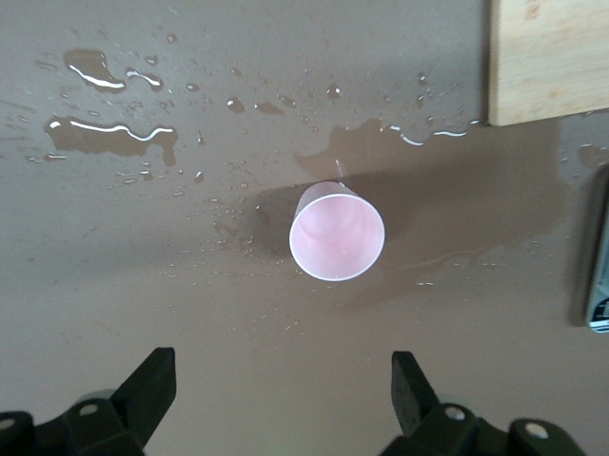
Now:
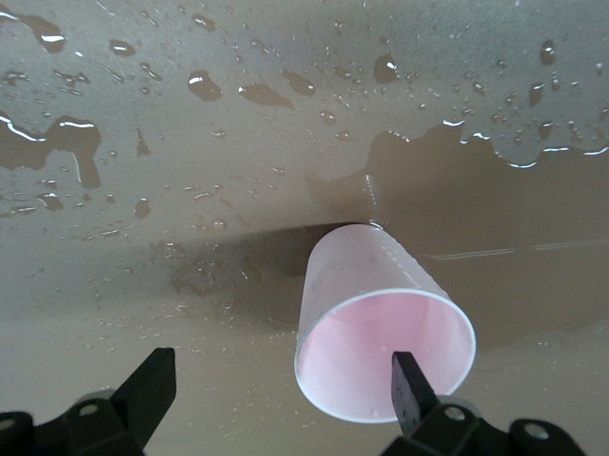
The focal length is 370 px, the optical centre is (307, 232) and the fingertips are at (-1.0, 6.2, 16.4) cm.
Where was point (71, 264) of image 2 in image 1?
[154, 215]
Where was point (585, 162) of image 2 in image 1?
[455, 140]
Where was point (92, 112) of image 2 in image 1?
[174, 122]
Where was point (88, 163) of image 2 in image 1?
[170, 152]
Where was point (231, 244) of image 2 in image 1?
[251, 198]
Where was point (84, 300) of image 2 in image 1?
[159, 240]
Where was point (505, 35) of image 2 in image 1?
[397, 71]
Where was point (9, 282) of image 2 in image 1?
[116, 229]
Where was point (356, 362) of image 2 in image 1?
[328, 259]
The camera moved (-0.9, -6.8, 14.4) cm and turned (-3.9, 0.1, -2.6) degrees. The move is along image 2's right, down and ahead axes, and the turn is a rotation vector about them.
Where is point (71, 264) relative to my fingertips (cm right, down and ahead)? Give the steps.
Match in image 1: (154, 215)
Lens distortion: small
With the camera's turn undone = (154, 215) rotated by (3.9, -0.1, 2.6) degrees = (154, 183)
Disparity in x = 154 − 71 = 83 px
Pixels from centre = 154 − 307 = -153 px
Depth = (focal length × move right − pixels from centre × move ahead) / disparity = (370 × (-0.9) − (-153) × 14.4) / 83 = (-333 − (-2203.2)) / 83 = 1870.2 / 83 = 22.5 cm
Right of the camera ≈ -14.5 cm
Down from the camera ≈ 2.0 cm
From the fingertips = (right, down, depth) − fingertips = (-14.5, 2.0, 22.5) − (-1.0, 6.2, 16.4) = (-13.5, -4.2, 6.1) cm
Between the fingers? no
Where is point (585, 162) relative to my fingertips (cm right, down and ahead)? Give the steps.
Match in image 1: (455, 140)
Lens distortion: small
With the camera's turn undone = (455, 140) rotated by (3.9, -0.1, 2.6) degrees = (462, 120)
Disparity in x = 462 − 585 = -123 px
Pixels from centre = 462 − 307 = 155 px
Depth = (focal length × move right − pixels from centre × move ahead) / disparity = (370 × (-0.9) − 155 × 14.4) / (-123) = (-333 − 2232) / (-123) = -2565 / (-123) = 20.9 cm
Right of the camera ≈ 15.9 cm
Down from the camera ≈ -3.9 cm
From the fingertips = (right, down, depth) − fingertips = (15.9, -3.9, 20.9) − (-1.0, 6.2, 16.4) = (16.9, -10.1, 4.5) cm
Between the fingers? no
